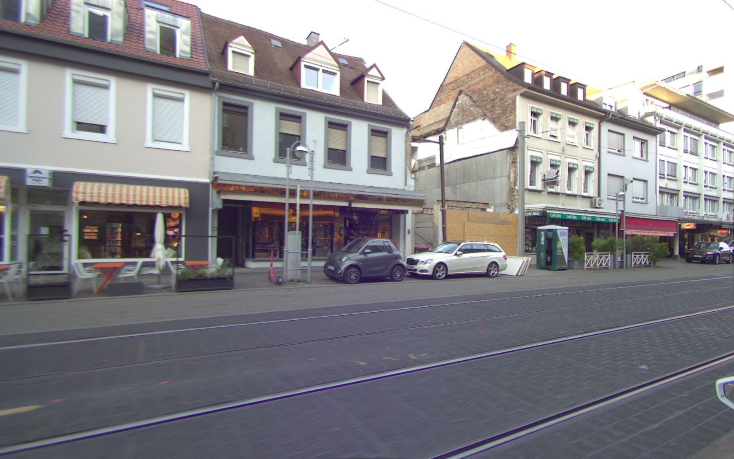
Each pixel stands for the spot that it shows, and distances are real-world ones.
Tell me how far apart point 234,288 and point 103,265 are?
381 cm

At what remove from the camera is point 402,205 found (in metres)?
17.2

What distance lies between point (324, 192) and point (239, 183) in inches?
130

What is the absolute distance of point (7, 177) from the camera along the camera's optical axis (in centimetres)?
1171

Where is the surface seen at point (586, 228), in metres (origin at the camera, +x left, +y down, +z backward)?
(-16.05, -0.28, -27.92)

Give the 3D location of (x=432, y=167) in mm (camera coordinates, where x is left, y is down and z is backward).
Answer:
(-5011, -4926, -29857)

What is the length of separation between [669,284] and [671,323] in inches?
263

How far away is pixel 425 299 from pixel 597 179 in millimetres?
25522

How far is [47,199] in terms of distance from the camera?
13.5 m

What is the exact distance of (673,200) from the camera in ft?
115

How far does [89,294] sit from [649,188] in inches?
1513

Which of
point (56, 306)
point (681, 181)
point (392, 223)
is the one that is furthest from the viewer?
point (681, 181)

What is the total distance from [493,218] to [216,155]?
15.5m

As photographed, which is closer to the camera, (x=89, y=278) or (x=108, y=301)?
(x=108, y=301)

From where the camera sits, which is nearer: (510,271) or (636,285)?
(636,285)

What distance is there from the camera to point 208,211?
575 inches

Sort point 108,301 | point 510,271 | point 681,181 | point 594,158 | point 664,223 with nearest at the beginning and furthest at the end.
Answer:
1. point 108,301
2. point 510,271
3. point 594,158
4. point 664,223
5. point 681,181

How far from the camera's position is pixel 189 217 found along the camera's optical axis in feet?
46.8

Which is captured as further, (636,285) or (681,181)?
(681,181)

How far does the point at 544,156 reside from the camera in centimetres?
2494

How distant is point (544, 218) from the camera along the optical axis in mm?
24989

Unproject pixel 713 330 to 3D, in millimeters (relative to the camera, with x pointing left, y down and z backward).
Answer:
(-5349, 1471, -5864)

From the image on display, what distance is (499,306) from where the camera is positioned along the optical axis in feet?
25.1
